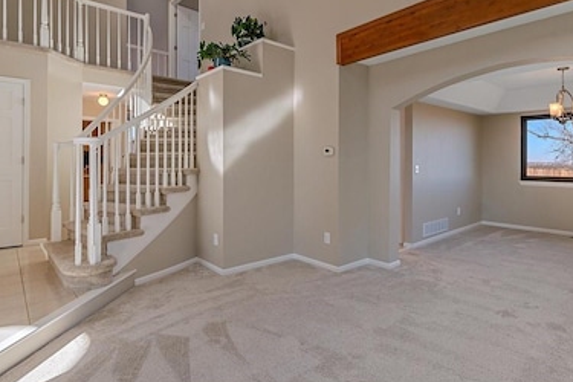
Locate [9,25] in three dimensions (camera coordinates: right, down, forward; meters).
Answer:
(-4.53, -2.78, 5.88)

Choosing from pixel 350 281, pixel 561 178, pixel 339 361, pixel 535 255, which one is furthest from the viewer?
pixel 561 178

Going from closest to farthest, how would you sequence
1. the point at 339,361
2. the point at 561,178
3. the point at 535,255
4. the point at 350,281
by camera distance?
the point at 339,361 < the point at 350,281 < the point at 535,255 < the point at 561,178

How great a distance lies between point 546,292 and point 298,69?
359 centimetres

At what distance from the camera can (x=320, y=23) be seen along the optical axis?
4.06 meters

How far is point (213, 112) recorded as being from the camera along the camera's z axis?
3946mm

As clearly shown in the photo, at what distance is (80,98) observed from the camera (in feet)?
17.8

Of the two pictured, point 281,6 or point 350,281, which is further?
point 281,6

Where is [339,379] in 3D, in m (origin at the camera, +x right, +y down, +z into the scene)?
(0.32, 1.07, 2.10)

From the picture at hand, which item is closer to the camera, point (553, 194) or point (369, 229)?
point (369, 229)

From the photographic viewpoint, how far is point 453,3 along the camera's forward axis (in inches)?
111

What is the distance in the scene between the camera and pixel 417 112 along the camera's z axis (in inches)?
207

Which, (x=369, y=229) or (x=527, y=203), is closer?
(x=369, y=229)

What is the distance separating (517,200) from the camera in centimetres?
645

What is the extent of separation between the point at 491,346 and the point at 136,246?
3.22 meters

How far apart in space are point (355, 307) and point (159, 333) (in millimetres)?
1555

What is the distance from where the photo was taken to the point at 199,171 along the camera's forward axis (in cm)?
421

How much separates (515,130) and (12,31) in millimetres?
9071

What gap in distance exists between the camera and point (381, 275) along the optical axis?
389 cm

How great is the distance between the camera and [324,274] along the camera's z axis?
3943 mm

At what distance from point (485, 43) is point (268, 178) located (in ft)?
8.69

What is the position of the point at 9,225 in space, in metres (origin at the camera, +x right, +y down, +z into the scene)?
(-3.43, 0.39, 4.66)

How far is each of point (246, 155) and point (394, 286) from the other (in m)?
2.13
